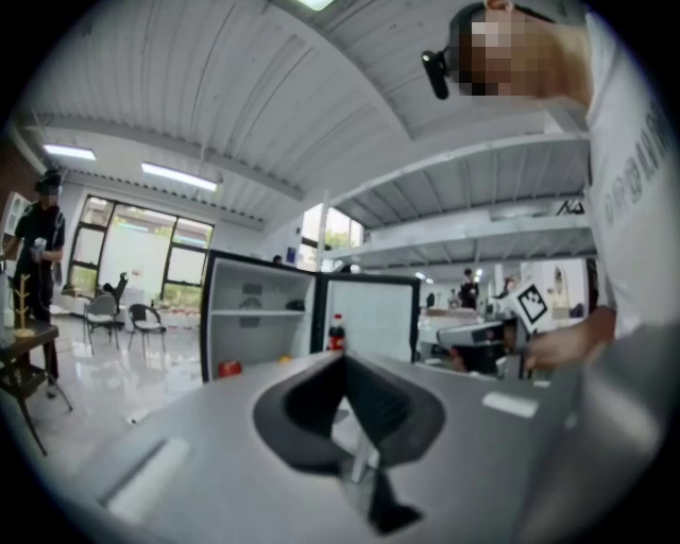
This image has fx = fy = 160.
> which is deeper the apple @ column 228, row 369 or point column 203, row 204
Point column 203, row 204.
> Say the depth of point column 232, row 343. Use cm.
55.8 cm.
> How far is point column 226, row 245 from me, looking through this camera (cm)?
329.0 cm.
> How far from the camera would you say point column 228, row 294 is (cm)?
57.5 cm.
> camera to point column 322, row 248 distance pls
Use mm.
1161 mm.
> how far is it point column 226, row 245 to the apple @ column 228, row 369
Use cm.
383.0 cm.
